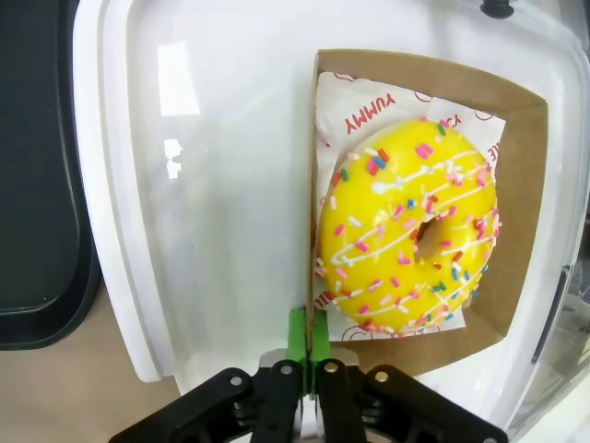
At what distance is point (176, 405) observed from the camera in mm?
82

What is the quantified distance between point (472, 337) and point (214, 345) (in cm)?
14.7

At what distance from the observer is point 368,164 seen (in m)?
0.110

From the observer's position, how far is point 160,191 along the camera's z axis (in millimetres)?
117

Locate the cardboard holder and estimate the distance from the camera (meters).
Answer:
(521, 185), 0.150 meters

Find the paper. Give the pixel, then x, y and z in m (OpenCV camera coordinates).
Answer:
(369, 119), at (0.029, -0.042, 0.123)

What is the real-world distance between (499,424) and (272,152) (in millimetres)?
359

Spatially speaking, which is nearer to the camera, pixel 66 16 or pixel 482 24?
pixel 66 16

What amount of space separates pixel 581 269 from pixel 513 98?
16.3 centimetres

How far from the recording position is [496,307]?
17.2 centimetres

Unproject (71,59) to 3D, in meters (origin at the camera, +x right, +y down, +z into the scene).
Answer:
(-0.087, -0.065, 0.096)

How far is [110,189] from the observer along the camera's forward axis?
0.097m

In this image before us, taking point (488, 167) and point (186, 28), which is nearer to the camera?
point (186, 28)

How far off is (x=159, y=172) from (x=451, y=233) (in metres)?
0.114

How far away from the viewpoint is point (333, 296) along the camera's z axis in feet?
0.421

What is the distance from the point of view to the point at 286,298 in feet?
0.481

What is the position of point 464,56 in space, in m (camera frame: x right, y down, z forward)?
(0.087, -0.089, 0.141)

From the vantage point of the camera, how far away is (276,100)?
0.121 metres

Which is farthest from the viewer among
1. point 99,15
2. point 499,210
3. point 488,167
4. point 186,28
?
point 499,210
